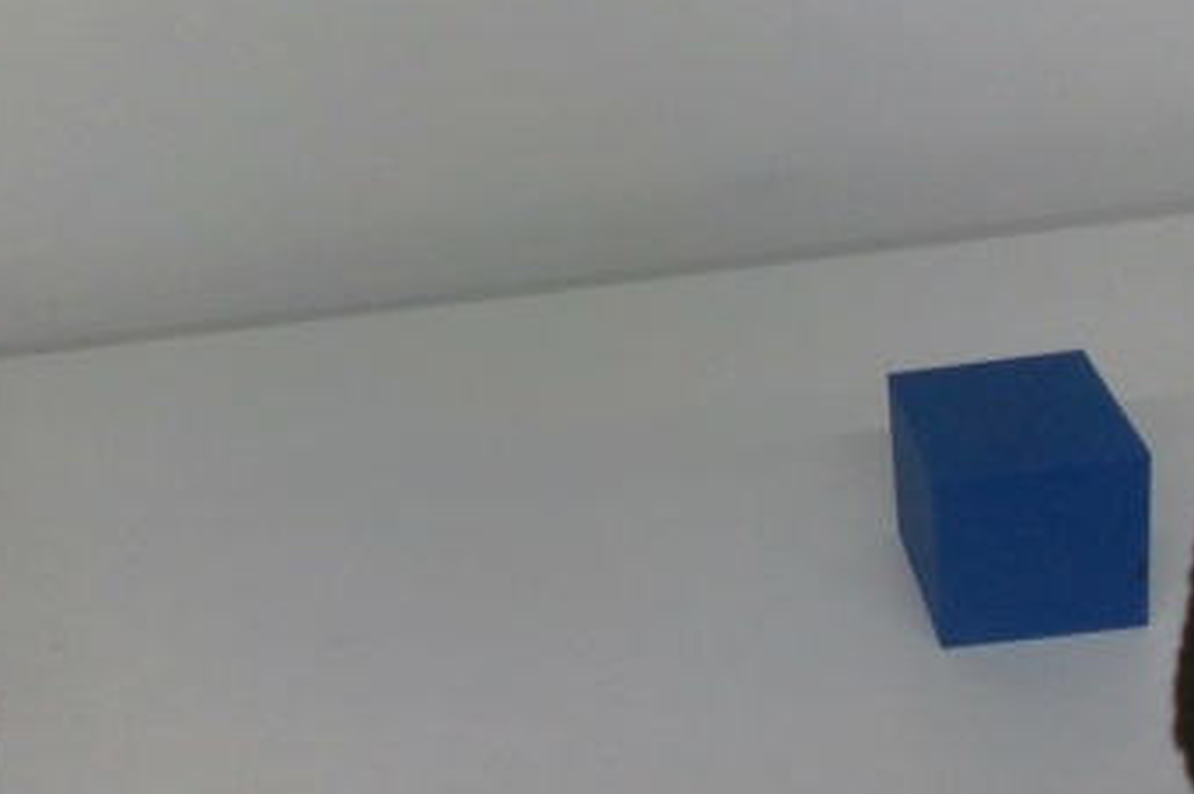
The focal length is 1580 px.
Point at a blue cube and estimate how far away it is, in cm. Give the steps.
Pixel: (1020, 456)
Endpoints: (1009, 362), (1039, 633)
Apparent size = sqrt((1039 - 1009)^2 + (633 - 362)^2) = 273 px
Physical size: about 6.7 cm
Distance = focal length * physical size / apparent size = 1580 * 6.7 / 273 = 38.8 cm
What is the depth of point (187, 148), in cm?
62.5
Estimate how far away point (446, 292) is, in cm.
65.1
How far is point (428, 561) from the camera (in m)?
0.455
